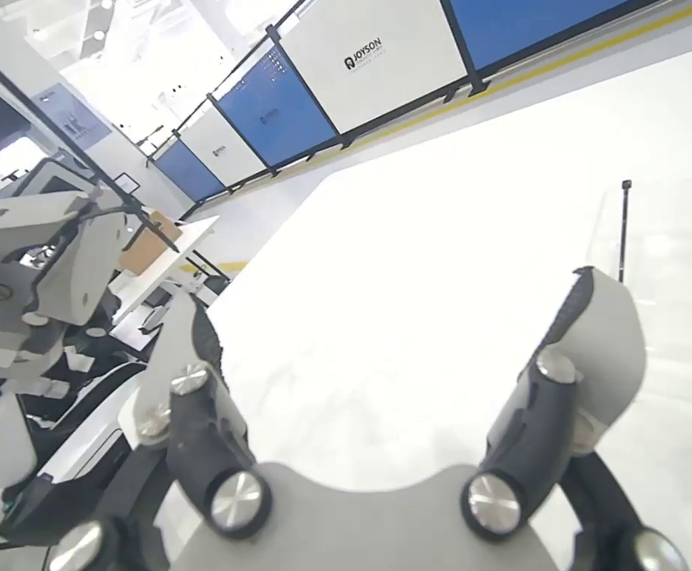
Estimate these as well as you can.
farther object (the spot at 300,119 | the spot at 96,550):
The spot at 300,119
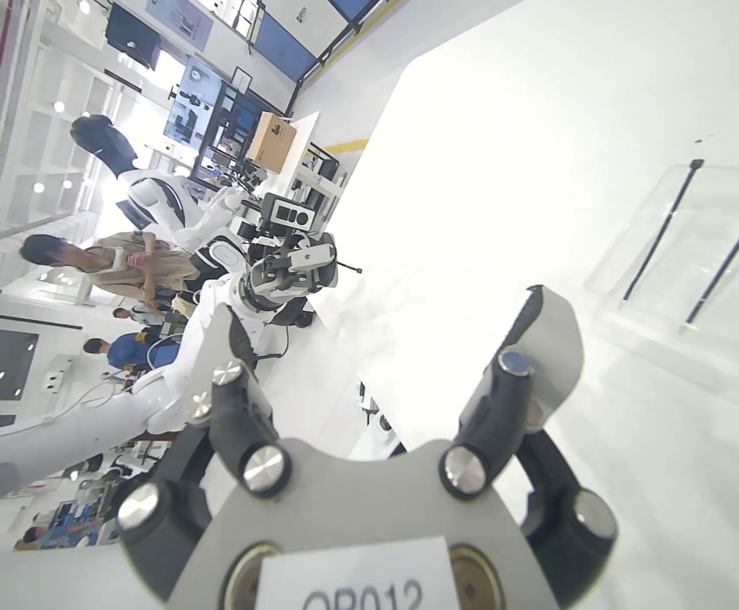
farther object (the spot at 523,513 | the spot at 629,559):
The spot at 523,513
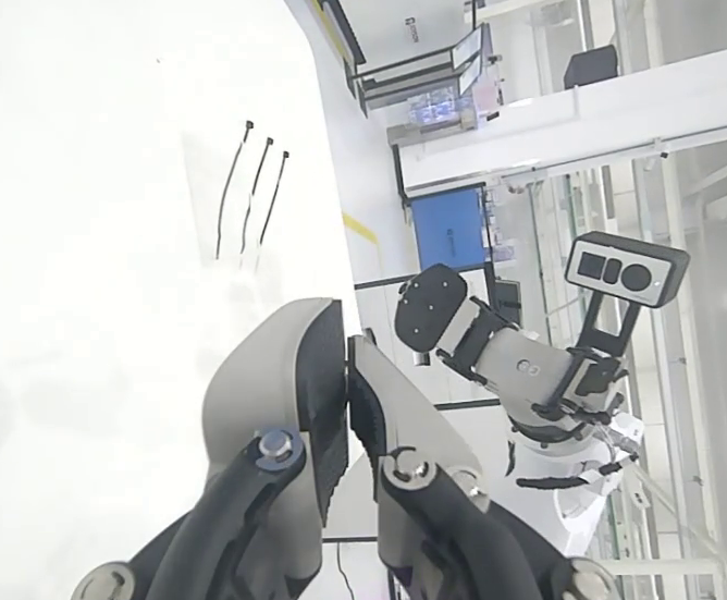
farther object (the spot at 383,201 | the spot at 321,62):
The spot at 383,201
